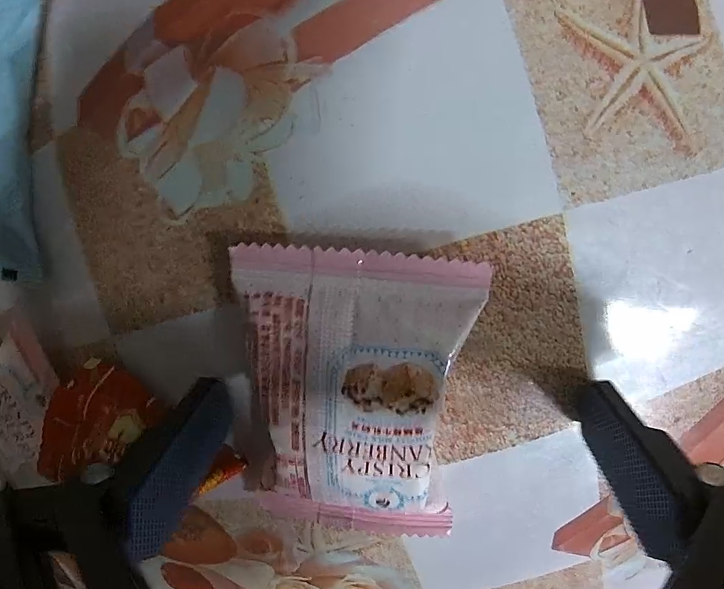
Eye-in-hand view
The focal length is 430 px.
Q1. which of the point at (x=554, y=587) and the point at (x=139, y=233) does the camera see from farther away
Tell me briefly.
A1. The point at (x=554, y=587), it's more distant.

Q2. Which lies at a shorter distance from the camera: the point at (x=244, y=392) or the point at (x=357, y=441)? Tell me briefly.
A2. That would be the point at (x=357, y=441).

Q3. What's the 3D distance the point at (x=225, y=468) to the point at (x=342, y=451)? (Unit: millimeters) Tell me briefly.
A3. approx 48mm

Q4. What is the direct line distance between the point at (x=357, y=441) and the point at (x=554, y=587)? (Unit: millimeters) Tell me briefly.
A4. 137mm or so.

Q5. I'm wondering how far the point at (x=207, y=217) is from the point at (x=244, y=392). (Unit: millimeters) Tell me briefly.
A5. Straight line: 58mm.

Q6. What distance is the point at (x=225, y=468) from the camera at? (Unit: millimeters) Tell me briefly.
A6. Maybe 138mm.

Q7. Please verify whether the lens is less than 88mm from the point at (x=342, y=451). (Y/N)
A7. N

